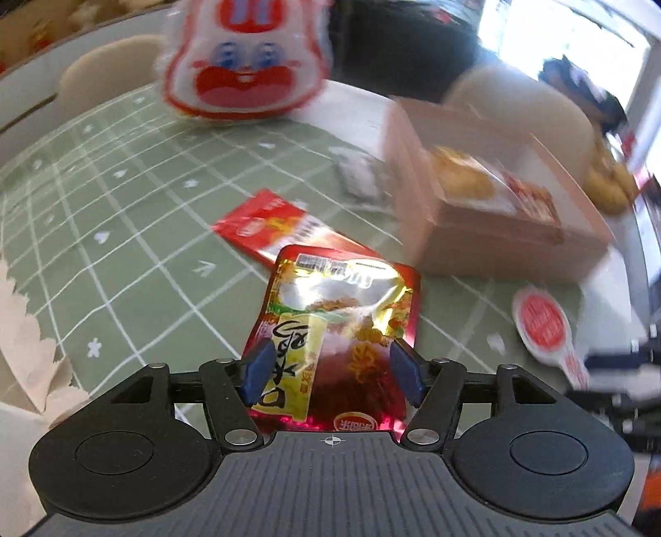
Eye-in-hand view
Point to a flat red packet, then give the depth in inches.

<264, 223>, 9.2 in

